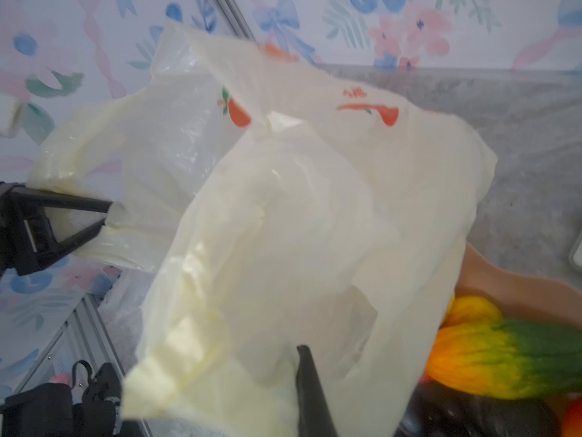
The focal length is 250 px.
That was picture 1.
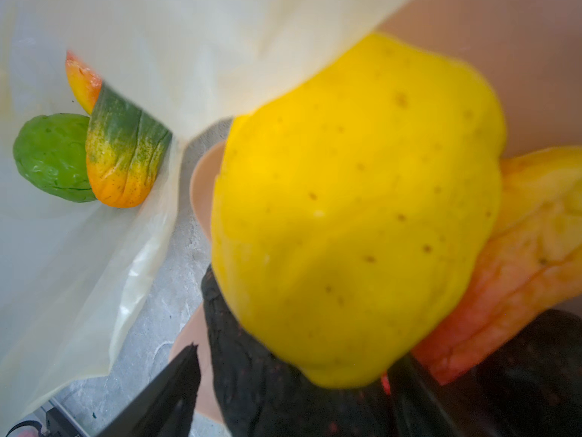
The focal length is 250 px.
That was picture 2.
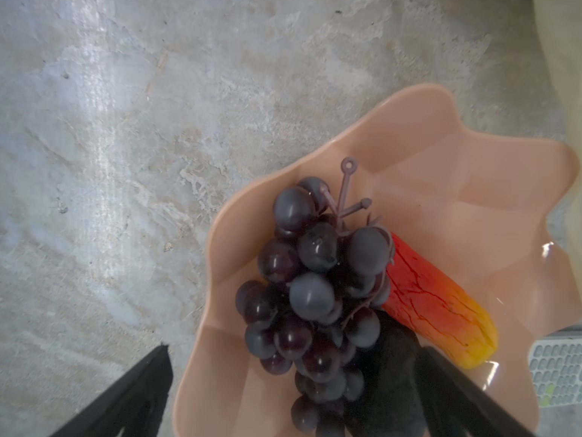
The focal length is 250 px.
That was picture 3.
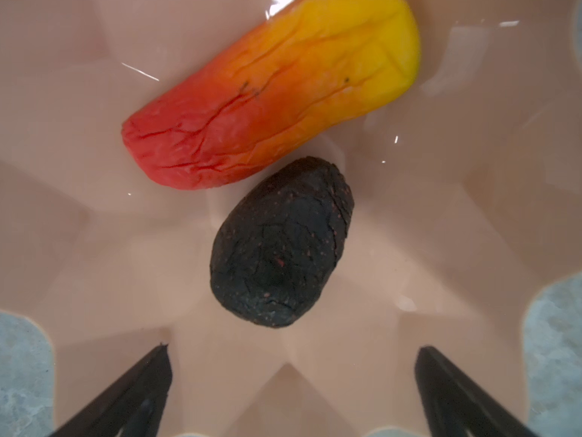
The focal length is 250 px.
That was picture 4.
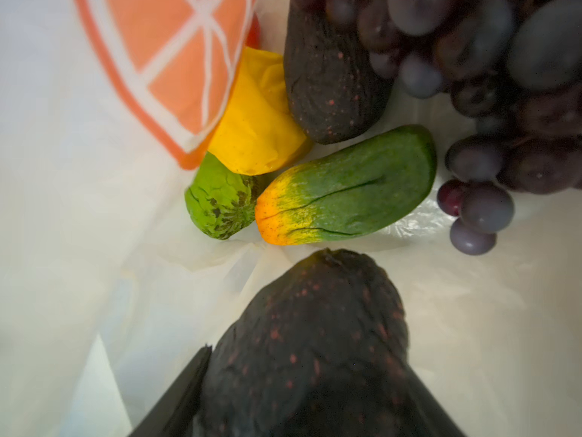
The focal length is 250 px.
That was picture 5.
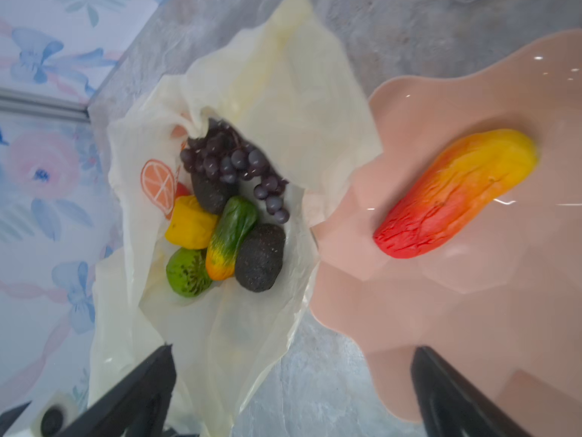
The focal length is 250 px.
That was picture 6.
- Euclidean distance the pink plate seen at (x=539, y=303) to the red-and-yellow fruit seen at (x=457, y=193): 104 millimeters.
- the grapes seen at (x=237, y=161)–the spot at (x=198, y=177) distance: 80 millimeters.
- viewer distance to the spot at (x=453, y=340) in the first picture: 208 millimeters.
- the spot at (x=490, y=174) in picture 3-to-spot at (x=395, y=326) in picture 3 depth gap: 24 millimeters.
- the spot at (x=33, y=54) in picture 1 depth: 430 millimeters.
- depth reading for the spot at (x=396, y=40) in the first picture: 460 millimeters.
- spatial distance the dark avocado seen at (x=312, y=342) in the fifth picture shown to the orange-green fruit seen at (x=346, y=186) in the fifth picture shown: 85 millimeters.
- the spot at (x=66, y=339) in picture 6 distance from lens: 516 millimeters.
